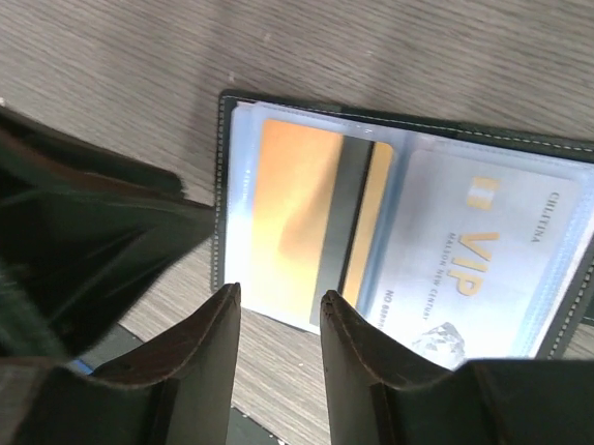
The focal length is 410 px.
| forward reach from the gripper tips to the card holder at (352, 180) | 39 mm |
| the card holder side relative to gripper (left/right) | Right |
